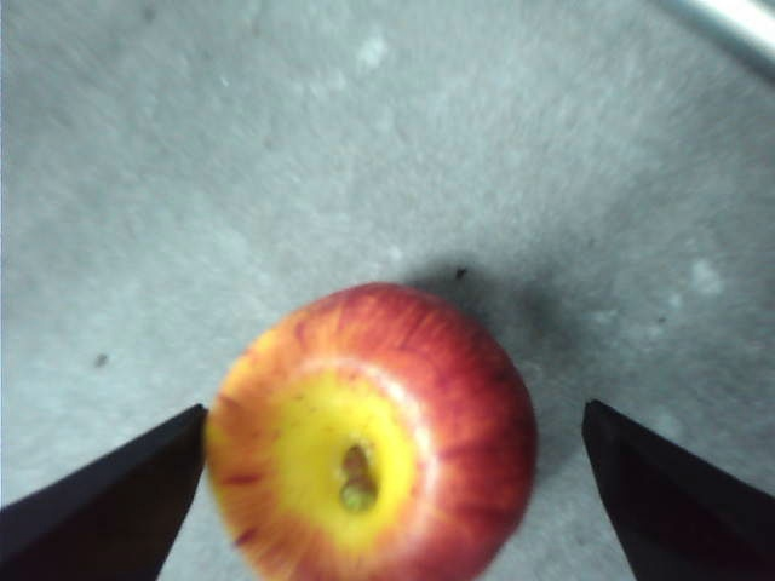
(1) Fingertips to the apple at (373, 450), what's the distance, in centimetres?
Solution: Roughly 2.0 cm.
